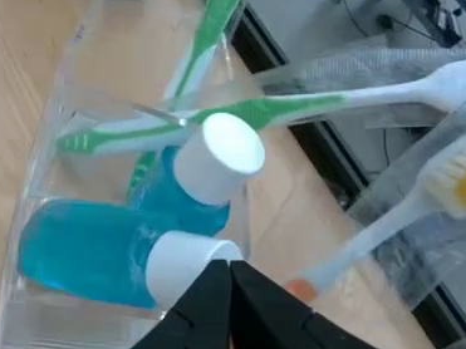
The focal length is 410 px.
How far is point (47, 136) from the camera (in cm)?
20.7
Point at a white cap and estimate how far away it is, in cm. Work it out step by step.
Pixel: (219, 158)
Endpoints: (186, 191), (250, 127)
Size in the image = sqrt((250 - 186)**2 + (191 - 127)**2) = 91 px
Physical size ~ 2.8 cm
Depth = focal length * physical size / size in the image = 410 * 2.8 / 91 = 12.6 cm
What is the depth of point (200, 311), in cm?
7.4
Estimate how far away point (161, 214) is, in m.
0.129
